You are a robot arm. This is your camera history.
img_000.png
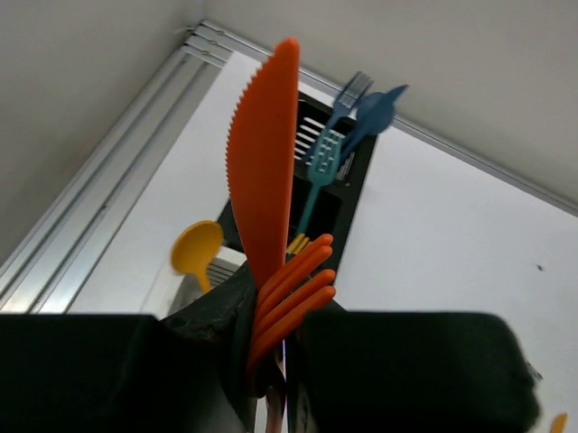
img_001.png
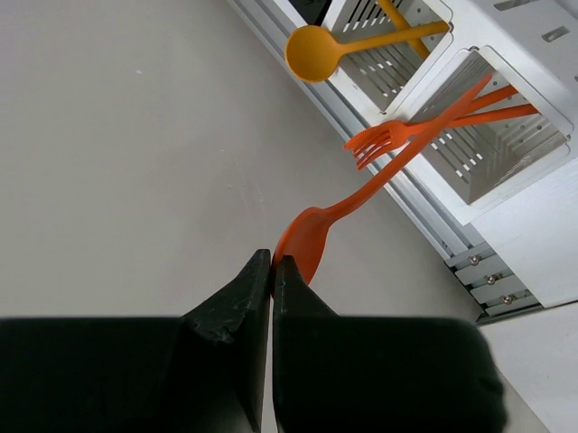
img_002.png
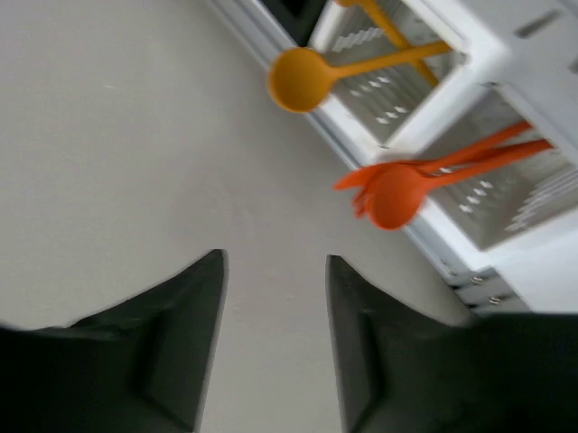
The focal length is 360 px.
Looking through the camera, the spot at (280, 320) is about 366 millimetres away.
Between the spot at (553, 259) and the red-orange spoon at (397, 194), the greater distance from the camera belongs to the spot at (553, 259).
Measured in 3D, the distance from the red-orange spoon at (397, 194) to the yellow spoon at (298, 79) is 99 millimetres.
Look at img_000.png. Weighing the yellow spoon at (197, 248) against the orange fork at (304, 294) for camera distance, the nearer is the orange fork.
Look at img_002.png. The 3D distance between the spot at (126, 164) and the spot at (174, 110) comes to 95 millimetres.
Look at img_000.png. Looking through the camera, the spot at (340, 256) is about 297 millimetres away.
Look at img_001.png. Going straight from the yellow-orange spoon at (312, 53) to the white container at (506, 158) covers 186 millimetres.
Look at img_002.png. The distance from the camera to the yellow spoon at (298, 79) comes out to 233 millimetres.
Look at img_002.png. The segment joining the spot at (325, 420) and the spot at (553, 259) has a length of 262 millimetres.
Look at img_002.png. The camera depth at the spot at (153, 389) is 72 millimetres.
